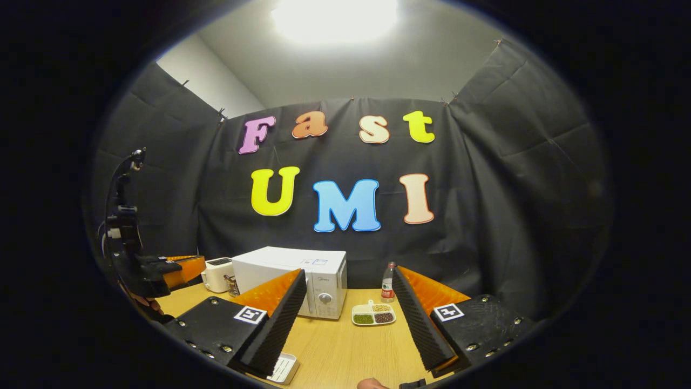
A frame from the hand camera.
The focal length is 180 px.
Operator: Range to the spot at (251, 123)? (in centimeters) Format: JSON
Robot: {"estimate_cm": 100.4}
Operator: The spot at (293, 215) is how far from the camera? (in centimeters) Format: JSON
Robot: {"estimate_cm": 85.7}
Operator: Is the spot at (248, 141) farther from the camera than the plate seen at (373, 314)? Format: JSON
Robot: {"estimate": true}
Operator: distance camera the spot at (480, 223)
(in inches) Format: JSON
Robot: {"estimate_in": 26.6}
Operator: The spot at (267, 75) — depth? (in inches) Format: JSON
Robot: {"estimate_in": 63.0}
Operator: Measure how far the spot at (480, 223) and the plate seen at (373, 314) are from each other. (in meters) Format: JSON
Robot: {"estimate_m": 0.688}
